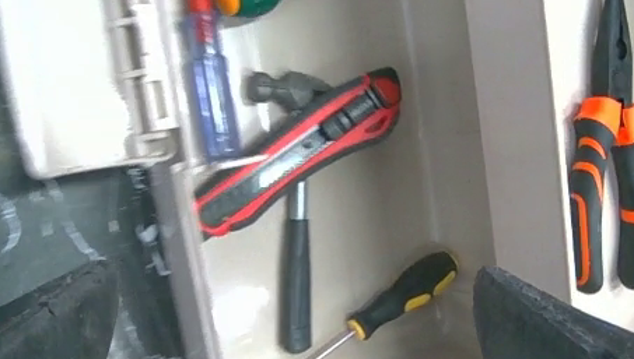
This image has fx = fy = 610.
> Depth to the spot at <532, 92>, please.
25.5 cm from the camera.
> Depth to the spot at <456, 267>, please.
40.3 cm from the camera.
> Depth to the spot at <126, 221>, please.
32.7 cm from the camera.
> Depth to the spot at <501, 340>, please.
12.7 cm from the camera.
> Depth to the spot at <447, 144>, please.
39.2 cm from the camera.
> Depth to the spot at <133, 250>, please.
32.9 cm from the camera.
